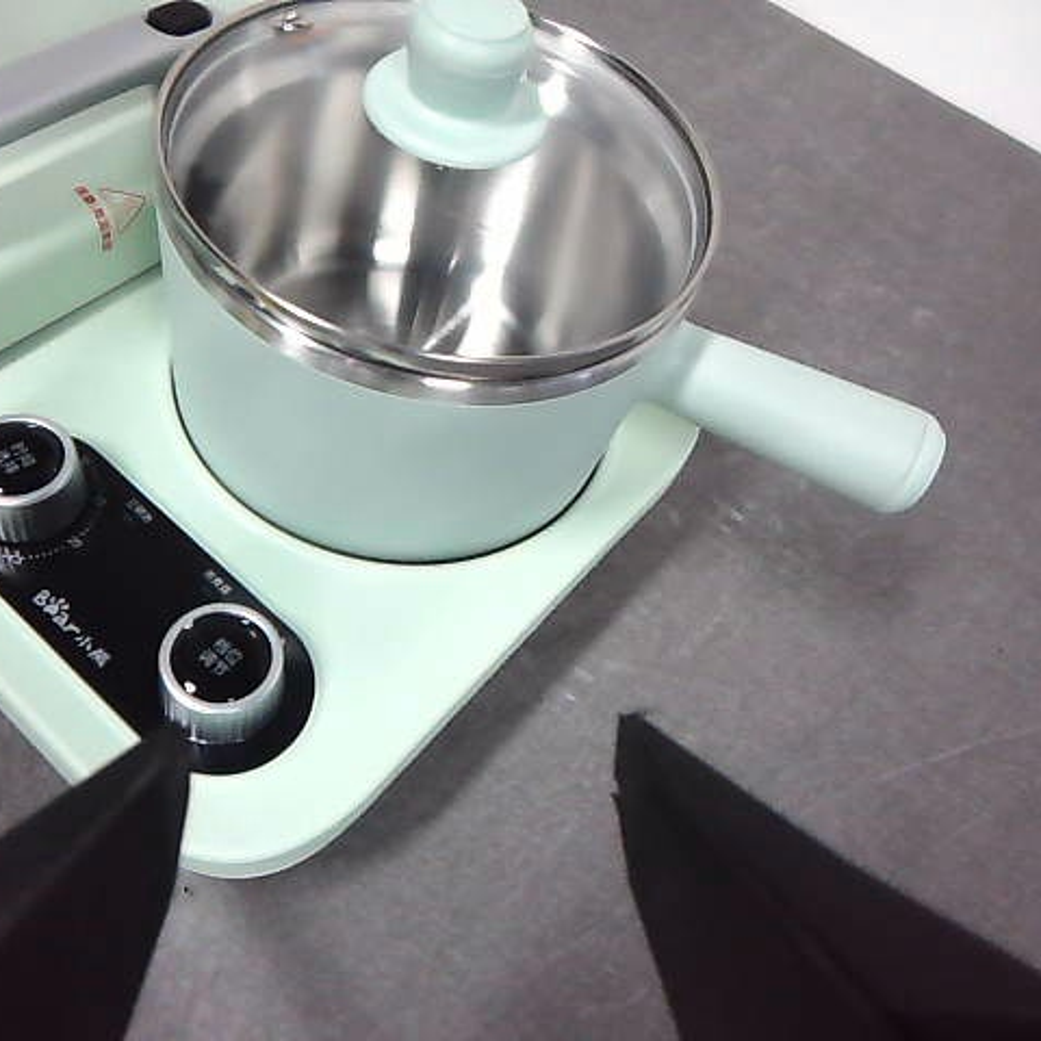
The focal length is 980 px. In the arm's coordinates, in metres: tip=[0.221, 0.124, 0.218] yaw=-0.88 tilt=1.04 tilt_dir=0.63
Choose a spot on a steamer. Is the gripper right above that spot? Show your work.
Steamer: pixel (406, 415)
Spot straight below the gripper: below the image
Gap right in the image ≈ 0.007 m
Gap up in the image ≈ 0.118 m
Image right, in the arm's axes = (cos(yaw), sin(yaw)) = (cos(-0.88), sin(-0.88)) = (0.637, -0.771)
Image up, in the arm's axes = (-sin(yaw), cos(yaw)) = (0.771, 0.637)
Move = gap right * image right + gap up * image up = 0.007 * (0.637, -0.771) + 0.118 * (0.771, 0.637) = (0.095, 0.070) m
New position = tip + move = (0.221, 0.124) + (0.095, 0.070) = (0.316, 0.194) m
Length of the move = sqrt(0.095^2 + 0.070^2) = 0.118 m
Lined up (within 0.02 m)? 0.118 >= 0.02, so no
